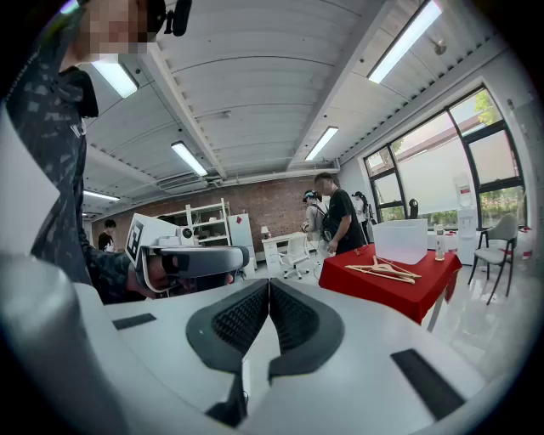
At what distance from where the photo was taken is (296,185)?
397.3 centimetres

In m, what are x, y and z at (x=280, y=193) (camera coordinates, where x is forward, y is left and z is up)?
(3.810, -0.305, 0.694)

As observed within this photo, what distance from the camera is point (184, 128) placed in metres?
1.659

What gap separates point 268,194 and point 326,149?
2.071 m

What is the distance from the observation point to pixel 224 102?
1412 mm

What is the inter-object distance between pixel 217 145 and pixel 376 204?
4.099 metres

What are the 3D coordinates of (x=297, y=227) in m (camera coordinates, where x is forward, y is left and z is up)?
(3.926, -0.814, -0.335)

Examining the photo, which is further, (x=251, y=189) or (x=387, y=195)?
(x=251, y=189)

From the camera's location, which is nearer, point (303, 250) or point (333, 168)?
point (303, 250)

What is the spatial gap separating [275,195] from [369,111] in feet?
10.074

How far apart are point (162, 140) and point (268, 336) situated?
337.1 cm

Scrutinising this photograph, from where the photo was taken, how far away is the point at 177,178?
9.573 feet

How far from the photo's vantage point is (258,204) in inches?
145.68

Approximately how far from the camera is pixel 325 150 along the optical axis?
10.371ft

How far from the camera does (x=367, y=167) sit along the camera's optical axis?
9.214 feet

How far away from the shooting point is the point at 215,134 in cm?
203.9

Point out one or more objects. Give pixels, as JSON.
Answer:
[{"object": "hangers", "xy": [383, 270]}]

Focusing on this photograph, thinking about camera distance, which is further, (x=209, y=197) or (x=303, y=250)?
(x=209, y=197)
